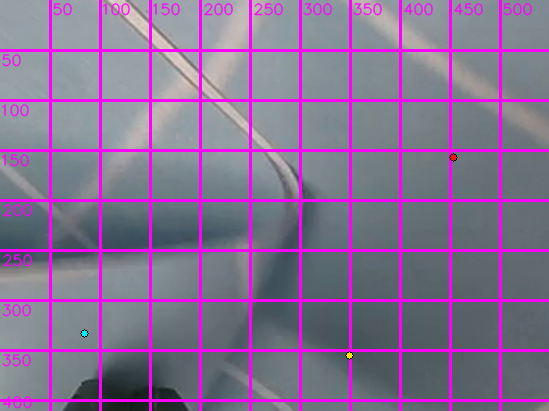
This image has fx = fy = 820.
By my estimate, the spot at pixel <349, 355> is 16.1 cm from the camera.
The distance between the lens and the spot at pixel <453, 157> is 13.5 cm.
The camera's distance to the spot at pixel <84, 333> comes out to 14.7 cm.
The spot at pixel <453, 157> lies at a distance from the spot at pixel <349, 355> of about 4.6 cm.
